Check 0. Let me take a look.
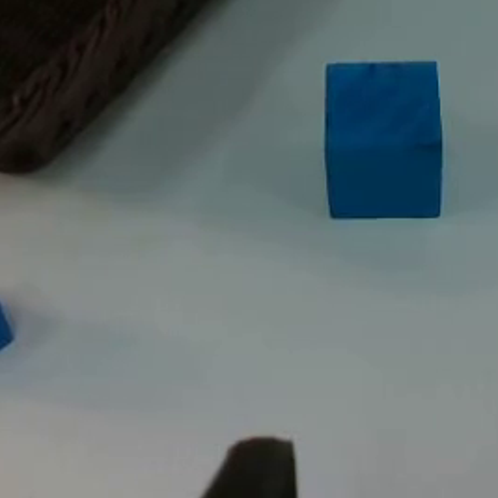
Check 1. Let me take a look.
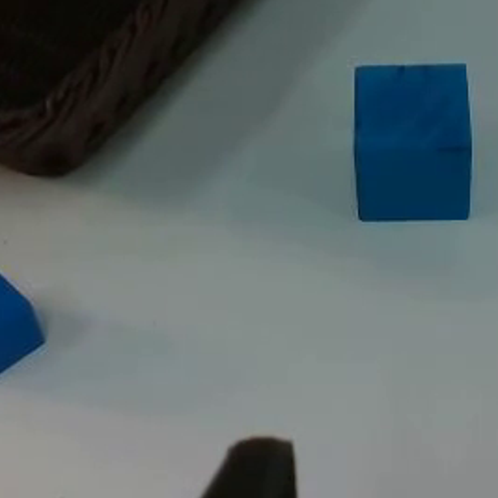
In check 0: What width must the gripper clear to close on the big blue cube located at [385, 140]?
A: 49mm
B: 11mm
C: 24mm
A: 49mm
